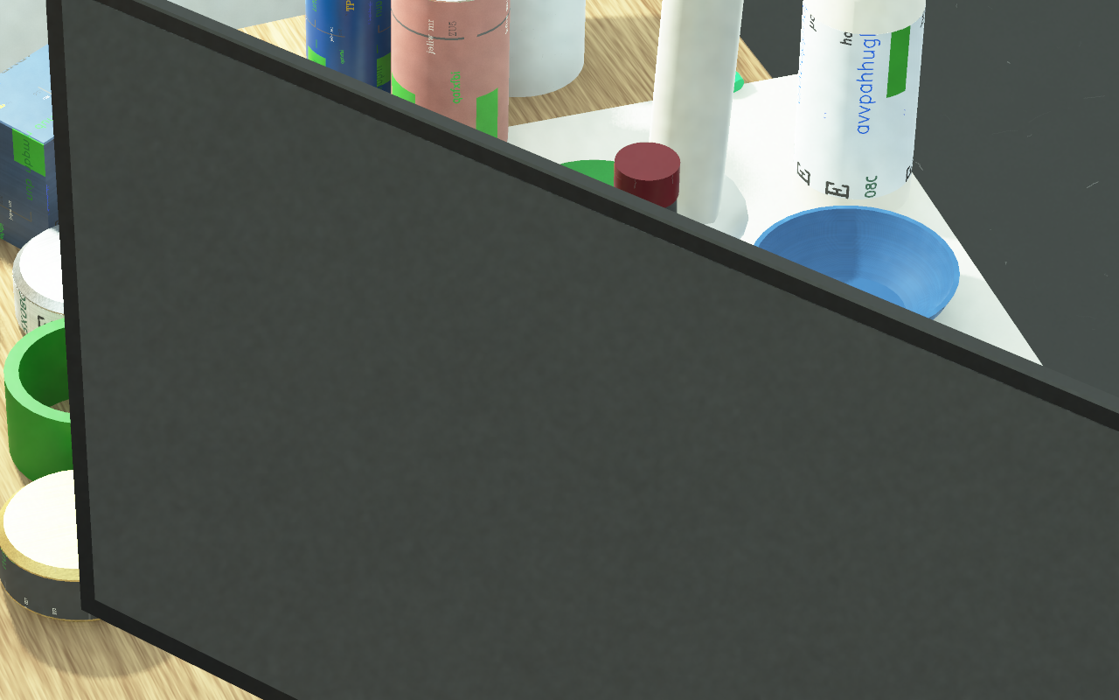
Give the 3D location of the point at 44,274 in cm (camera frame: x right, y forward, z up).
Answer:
(-27.5, 247.0, 4.0)

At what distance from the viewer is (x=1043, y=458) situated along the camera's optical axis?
5.605 ft

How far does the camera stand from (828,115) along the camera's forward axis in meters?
2.541

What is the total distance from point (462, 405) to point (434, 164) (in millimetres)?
116

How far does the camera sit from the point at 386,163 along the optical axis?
1.833 metres

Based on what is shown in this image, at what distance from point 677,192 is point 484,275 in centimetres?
29.5

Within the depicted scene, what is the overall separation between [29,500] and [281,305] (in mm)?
445

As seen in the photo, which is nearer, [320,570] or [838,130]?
[320,570]

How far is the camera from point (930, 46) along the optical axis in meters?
4.237

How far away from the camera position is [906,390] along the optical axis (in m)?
1.731

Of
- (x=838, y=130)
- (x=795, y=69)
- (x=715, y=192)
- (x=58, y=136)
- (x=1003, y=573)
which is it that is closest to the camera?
(x=1003, y=573)

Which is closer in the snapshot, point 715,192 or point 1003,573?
point 1003,573

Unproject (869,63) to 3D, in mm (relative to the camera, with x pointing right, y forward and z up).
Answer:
(168, 2513, 155)

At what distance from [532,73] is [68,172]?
73.7 centimetres

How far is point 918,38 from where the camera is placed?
2.524 metres

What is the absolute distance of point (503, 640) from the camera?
6.381ft

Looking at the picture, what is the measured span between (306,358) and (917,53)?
697 millimetres

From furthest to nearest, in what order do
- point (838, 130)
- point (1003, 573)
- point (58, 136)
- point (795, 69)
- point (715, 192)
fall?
point (795, 69)
point (838, 130)
point (715, 192)
point (58, 136)
point (1003, 573)

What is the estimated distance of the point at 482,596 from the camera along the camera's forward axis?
6.357 ft

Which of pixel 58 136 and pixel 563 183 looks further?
pixel 58 136

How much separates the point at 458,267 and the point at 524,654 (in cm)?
19.1

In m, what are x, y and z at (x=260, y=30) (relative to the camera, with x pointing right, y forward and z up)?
(-0.175, 2.717, 0.187)

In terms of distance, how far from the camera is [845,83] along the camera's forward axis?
2.523 meters
